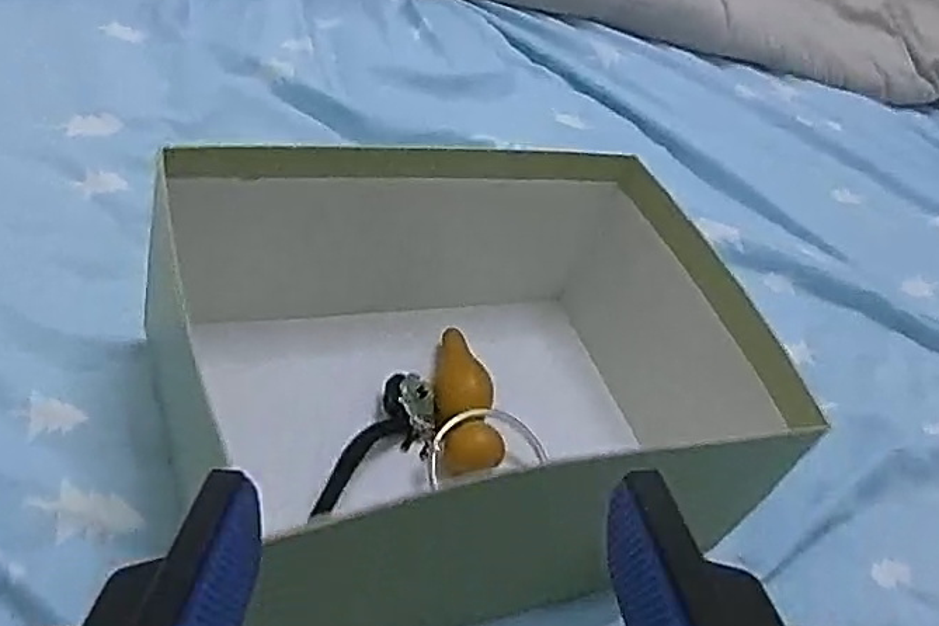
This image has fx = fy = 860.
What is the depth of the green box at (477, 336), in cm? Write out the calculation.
Real size ≈ 20.2 cm
Edge pixels: (438, 148), (534, 607)
Apparent size = √((534 - 438)² + (607 - 148)²) = 469 px
Distance from the camera = focal length × real size / apparent size = 860 × 20.2 / 469 = 37.0 cm
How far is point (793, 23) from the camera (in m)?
0.898
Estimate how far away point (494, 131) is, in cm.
60.8
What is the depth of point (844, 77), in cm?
90.8
